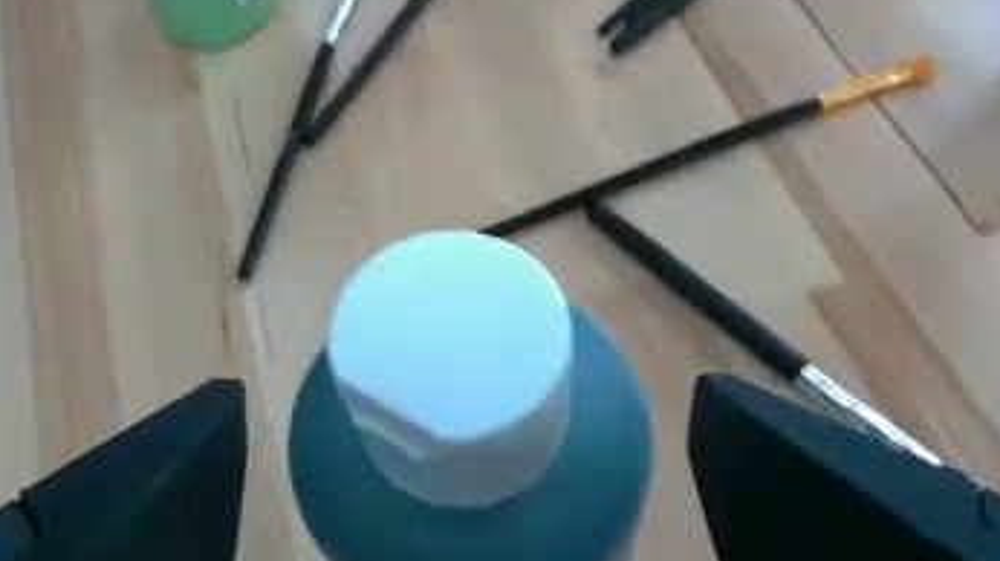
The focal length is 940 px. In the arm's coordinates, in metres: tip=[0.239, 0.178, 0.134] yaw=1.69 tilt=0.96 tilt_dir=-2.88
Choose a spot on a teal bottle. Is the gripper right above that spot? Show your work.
Teal bottle: at (466, 472)
Going straight down, the gripper lands at: (488, 421)
Offset right in the picture ≈ -0.002 m
Offset up in the picture ≈ -0.009 m
Picture right, in the arm's axes = (cos(yaw), sin(yaw)) = (cos(1.69), sin(1.69)) = (-0.119, 0.993)
Picture up, in the arm's axes = (-sin(yaw), cos(yaw)) = (-0.993, -0.119)
Move = offset right × picture right + offset up × picture up = -0.002 × (-0.119, 0.993) + (-0.009) × (-0.993, -0.119) = (0.009, -0.001) m
Goal = tip + move = (0.239, 0.178) + (0.009, -0.001) = (0.248, 0.177) m
Length of the move = √(0.009² + (-0.001)²) = 0.009 m
Lined up (within 0.02 m)? 0.009 < 0.02, so yes
